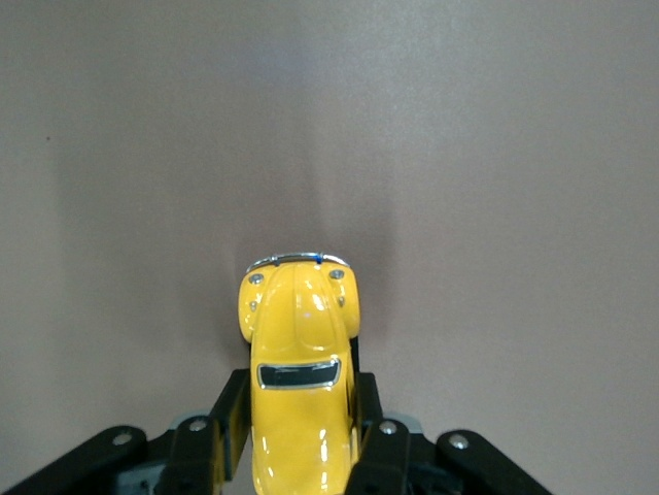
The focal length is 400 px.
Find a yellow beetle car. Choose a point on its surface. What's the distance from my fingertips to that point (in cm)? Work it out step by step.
Where the fingertips would meet: at (305, 394), depth: about 16.4 cm
Yellow beetle car: at (299, 299), depth: about 13.8 cm
Forward = object depth - fingertip depth = 13.8 - 16.4 = -2.6 cm
Right of the fingertips: about -0.1 cm
Down from the fingertips: about -4.2 cm
Straight-line distance = sqrt(forward^2 + right^2 + down^2) = sqrt((-2.6)^2 + (-0.1)^2 + (-4.2)^2) = 4.9 cm
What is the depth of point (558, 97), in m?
0.169
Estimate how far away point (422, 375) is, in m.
0.175
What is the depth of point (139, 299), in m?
0.171
